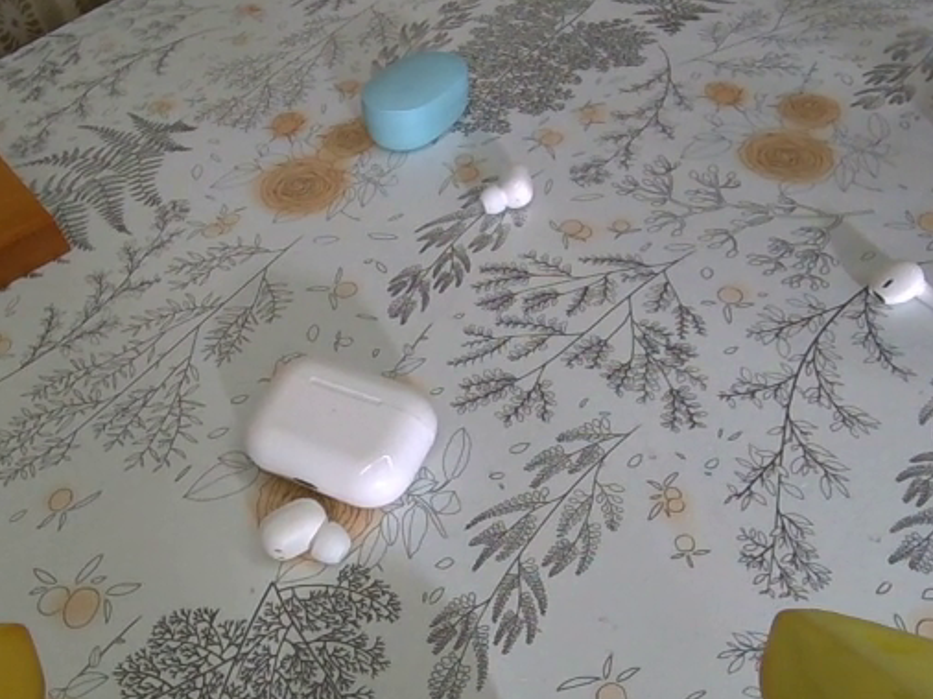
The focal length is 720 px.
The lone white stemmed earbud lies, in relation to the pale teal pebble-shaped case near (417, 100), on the right side of it in the image.
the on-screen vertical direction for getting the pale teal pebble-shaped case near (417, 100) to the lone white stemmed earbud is down
